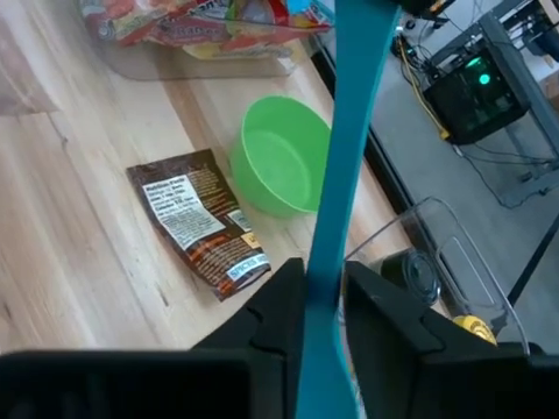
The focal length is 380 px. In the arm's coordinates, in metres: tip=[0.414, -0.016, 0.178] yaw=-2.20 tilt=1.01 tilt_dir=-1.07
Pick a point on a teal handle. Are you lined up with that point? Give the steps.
Teal handle: pixel (327, 258)
Spot straight below the gripper: (141, 357)
Gap right in the picture: about -0.011 m, ignoring height (the point only appears right of the landing spot because of the viewpoint)
Gap up in the picture: about -0.002 m
Picture right, in the arm's axes = (cos(yaw), sin(yaw)) = (cos(-2.20), sin(-2.20)) = (-0.589, -0.808)
Picture up, in the arm's axes = (-sin(yaw), cos(yaw)) = (0.808, -0.589)
Move = gap right * picture right + gap up * picture up = -0.011 * (-0.589, -0.808) + (-0.002) * (0.808, -0.589) = (0.005, 0.010) m
Goal = tip + move = (0.414, -0.016) + (0.005, 0.010) = (0.419, -0.006) m
Length of the move = sqrt(0.005^2 + 0.010^2) = 0.011 m
Lined up (within 0.02 m)? 0.011 < 0.02, so yes
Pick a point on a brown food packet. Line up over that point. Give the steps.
Brown food packet: pixel (197, 224)
Spot straight below the gripper: (141, 357)
Gap right in the picture: about 0.021 m
Gap up in the picture: about 0.099 m
Picture right, in the arm's axes = (cos(yaw), sin(yaw)) = (cos(-2.20), sin(-2.20)) = (-0.589, -0.808)
Picture up, in the arm's axes = (-sin(yaw), cos(yaw)) = (0.808, -0.589)
Move = gap right * picture right + gap up * picture up = 0.021 * (-0.589, -0.808) + 0.099 * (0.808, -0.589) = (0.068, -0.075) m
Goal = tip + move = (0.414, -0.016) + (0.068, -0.075) = (0.482, -0.091) m
Length of the move = sqrt(0.068^2 + (-0.075)^2) = 0.101 m
Lined up already (within 0.02 m)? 0.101 >= 0.02, so no
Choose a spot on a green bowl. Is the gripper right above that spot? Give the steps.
Green bowl: pixel (283, 156)
Spot straight below the gripper: (141, 357)
Gap right in the picture: about 0.102 m
Gap up in the picture: about 0.204 m
Picture right, in the arm's axes = (cos(yaw), sin(yaw)) = (cos(-2.20), sin(-2.20)) = (-0.589, -0.808)
Picture up, in the arm's axes = (-sin(yaw), cos(yaw)) = (0.808, -0.589)
Move = gap right * picture right + gap up * picture up = 0.102 * (-0.589, -0.808) + 0.204 * (0.808, -0.589) = (0.105, -0.203) m
Goal = tip + move = (0.414, -0.016) + (0.105, -0.203) = (0.519, -0.219) m
Length of the move = sqrt(0.105^2 + (-0.203)^2) = 0.229 m
Lined up (within 0.02 m)? 0.229 >= 0.02, so no
